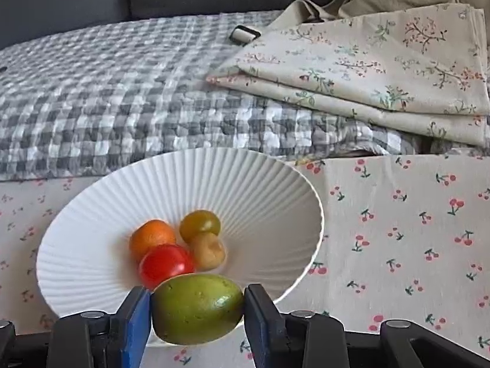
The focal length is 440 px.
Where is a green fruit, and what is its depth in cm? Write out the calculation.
Pixel: (193, 307)
Opposite edges: (197, 273), (197, 343)
Apparent span = 343 - 273 = 70 px
True span ≈ 2.2 cm
Depth = focal length * true span / apparent span = 440 * 2.2 / 70 = 13.8 cm
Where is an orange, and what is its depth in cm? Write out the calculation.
Pixel: (154, 233)
Opposite edges: (129, 247), (172, 227)
Apparent span = sqrt((172 - 129)^2 + (247 - 227)^2) = 47 px
True span ≈ 3.6 cm
Depth = focal length * true span / apparent span = 440 * 3.6 / 47 = 33.7 cm
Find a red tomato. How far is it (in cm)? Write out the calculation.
Pixel: (163, 262)
Opposite edges: (139, 274), (188, 252)
Apparent span = sqrt((188 - 139)^2 + (274 - 252)^2) = 54 px
True span ≈ 3.8 cm
Depth = focal length * true span / apparent span = 440 * 3.8 / 54 = 31.0 cm
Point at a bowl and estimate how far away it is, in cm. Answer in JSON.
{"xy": [268, 209], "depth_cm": 34.0}
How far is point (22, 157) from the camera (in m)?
0.501
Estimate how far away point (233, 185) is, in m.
0.374
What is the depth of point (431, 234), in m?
0.303
